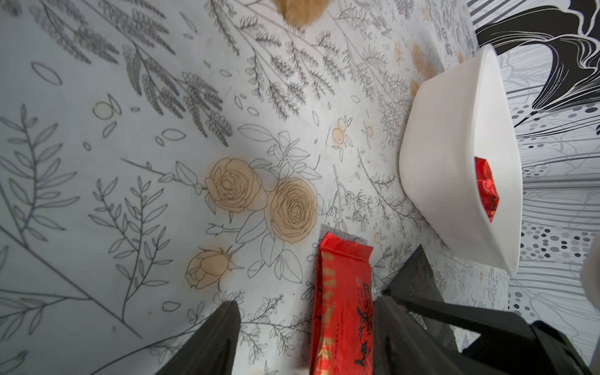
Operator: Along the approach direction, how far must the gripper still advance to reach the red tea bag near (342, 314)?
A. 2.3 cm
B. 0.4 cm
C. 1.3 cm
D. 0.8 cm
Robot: A.
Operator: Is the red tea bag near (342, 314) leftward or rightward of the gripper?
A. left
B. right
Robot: B.
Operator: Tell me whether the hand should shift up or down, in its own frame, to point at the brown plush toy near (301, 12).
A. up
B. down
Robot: A.
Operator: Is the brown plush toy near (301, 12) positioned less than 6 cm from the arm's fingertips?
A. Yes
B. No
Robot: B.
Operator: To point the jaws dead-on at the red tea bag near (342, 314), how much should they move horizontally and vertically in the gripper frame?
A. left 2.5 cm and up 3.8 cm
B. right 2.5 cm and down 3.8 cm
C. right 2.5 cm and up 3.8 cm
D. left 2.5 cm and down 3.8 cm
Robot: B.
